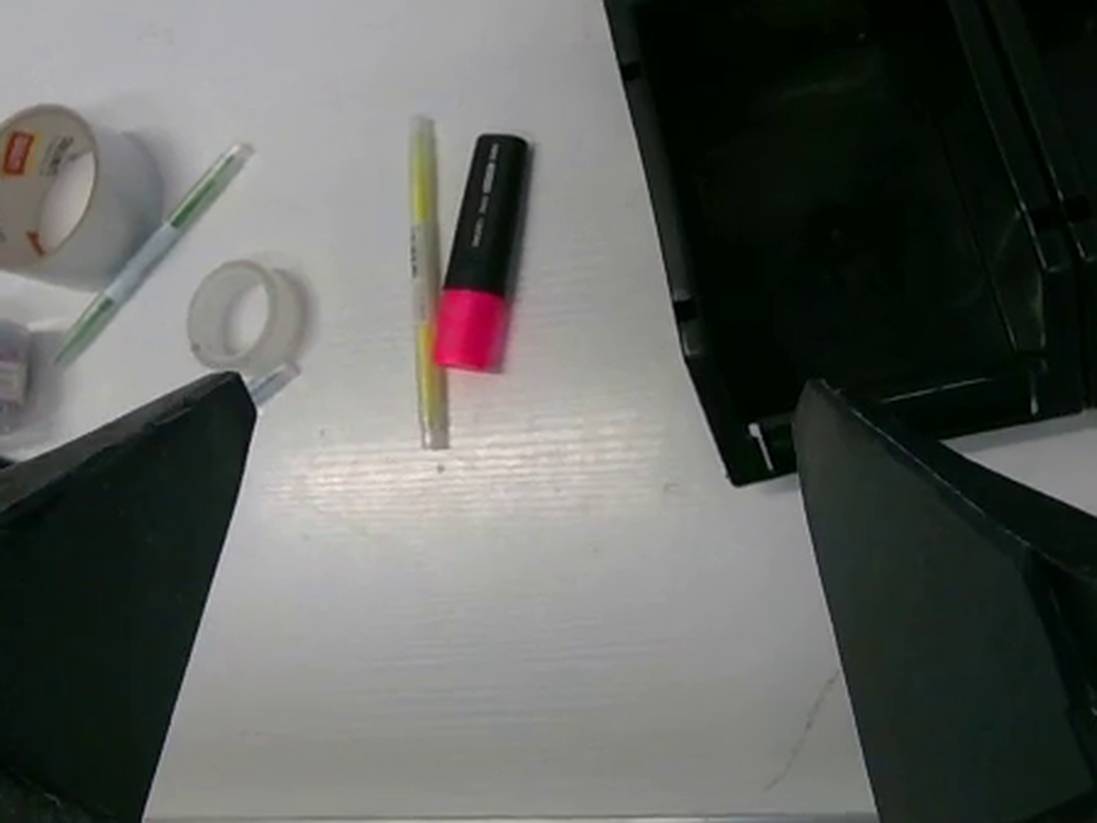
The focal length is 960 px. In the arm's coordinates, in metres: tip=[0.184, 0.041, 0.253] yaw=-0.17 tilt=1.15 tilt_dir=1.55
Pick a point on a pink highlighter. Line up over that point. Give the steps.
Pink highlighter: pixel (475, 250)
Going straight down, the gripper lands at: (727, 470)
Error right in the image: about -0.106 m
Error up in the image: about 0.094 m
Image right, in the arm's axes = (cos(yaw), sin(yaw)) = (cos(-0.17), sin(-0.17)) = (0.986, -0.169)
Image up, in the arm's axes = (-sin(yaw), cos(yaw)) = (0.169, 0.986)
Move = error right * image right + error up * image up = -0.106 * (0.986, -0.169) + 0.094 * (0.169, 0.986) = (-0.089, 0.111) m
New position = tip + move = (0.184, 0.041) + (-0.089, 0.111) = (0.095, 0.152) m
Distance to move = sqrt((-0.089)^2 + 0.111^2) = 0.142 m
Lined up before the move (within 0.02 m)? 0.142 >= 0.02, so no
